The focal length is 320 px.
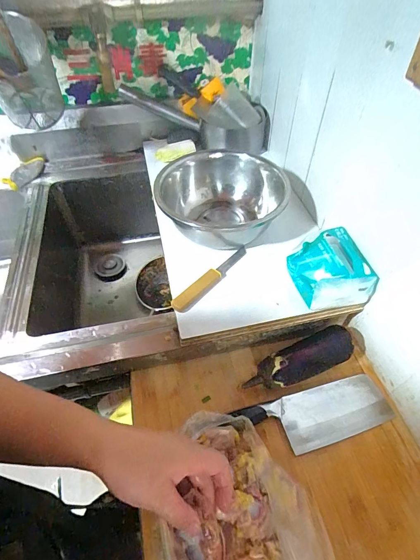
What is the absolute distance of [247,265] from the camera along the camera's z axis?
574mm

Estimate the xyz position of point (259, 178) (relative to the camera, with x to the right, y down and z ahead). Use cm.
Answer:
(9.5, -19.3, 61.2)

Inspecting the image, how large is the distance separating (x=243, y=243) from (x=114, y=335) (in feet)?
0.888

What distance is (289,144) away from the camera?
2.240ft

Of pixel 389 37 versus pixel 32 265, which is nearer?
pixel 389 37

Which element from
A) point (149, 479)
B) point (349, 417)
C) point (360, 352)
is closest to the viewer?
point (149, 479)

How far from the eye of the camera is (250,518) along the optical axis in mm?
389

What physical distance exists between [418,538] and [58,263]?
0.911m

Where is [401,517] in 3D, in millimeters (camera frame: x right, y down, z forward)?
(238, 295, 402)

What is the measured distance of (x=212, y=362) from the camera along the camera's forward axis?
0.539 metres

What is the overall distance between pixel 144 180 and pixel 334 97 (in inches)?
19.70

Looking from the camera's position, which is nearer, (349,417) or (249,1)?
(349,417)

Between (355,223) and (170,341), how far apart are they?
0.384 meters

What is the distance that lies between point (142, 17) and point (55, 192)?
0.442 metres

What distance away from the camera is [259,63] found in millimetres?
760

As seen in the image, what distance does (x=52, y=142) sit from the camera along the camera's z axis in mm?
810

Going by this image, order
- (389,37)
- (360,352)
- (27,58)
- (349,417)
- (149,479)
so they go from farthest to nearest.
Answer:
(27,58) → (360,352) → (349,417) → (389,37) → (149,479)

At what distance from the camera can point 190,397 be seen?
0.499m

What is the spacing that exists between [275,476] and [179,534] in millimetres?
170

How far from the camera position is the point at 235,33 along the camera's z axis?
2.443 feet

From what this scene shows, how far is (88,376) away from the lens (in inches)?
19.34

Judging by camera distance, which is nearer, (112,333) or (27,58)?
(112,333)

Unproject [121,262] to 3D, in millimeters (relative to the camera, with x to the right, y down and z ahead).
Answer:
(-249, -50, 912)
